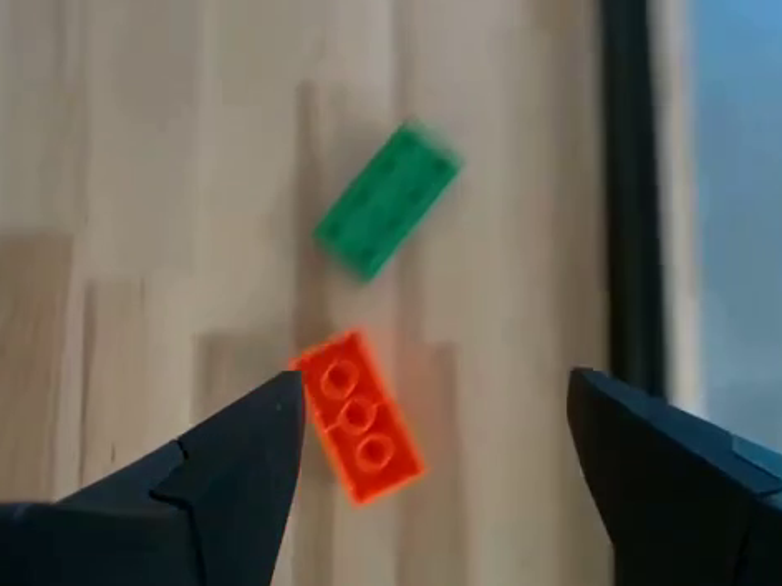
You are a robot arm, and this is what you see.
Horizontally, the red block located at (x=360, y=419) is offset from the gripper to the left.
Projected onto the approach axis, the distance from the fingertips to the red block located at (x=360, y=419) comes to 3 inches.
